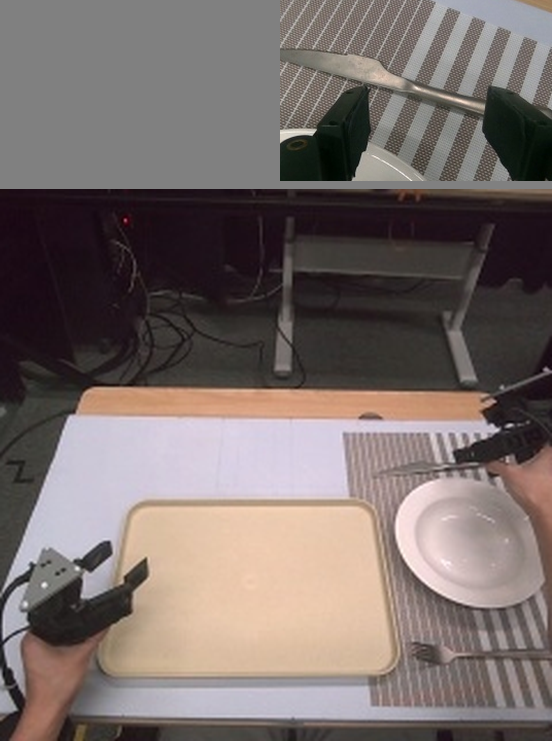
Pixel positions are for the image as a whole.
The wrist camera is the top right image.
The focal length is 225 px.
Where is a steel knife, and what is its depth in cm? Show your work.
Position in the image: (361, 69)
Edge pixels: (371, 84), (378, 61)
Size in pixels = sqrt((378 - 371)^2 + (84 - 61)^2) = 24 px
Actual size: about 2.0 cm
Depth = focal length * actual size / size in pixels = 225 * 2.0 / 24 = 18.8 cm
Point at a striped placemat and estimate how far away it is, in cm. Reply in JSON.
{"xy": [449, 36], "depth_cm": 18.4}
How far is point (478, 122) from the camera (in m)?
0.169
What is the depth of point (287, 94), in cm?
17.2
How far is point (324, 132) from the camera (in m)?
0.068
